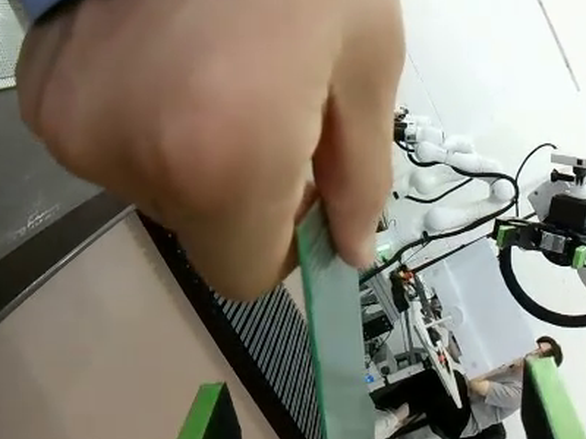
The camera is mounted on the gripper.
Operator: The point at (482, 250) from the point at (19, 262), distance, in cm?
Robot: It comes to 247.0 cm.
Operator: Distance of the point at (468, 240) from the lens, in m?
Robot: Looks like 2.556 m.
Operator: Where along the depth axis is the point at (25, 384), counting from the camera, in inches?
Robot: Maybe 10.2 in.
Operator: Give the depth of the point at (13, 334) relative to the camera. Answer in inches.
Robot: Maybe 10.6 in.
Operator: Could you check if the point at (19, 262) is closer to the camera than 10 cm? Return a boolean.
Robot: false
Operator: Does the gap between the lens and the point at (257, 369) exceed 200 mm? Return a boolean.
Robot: true
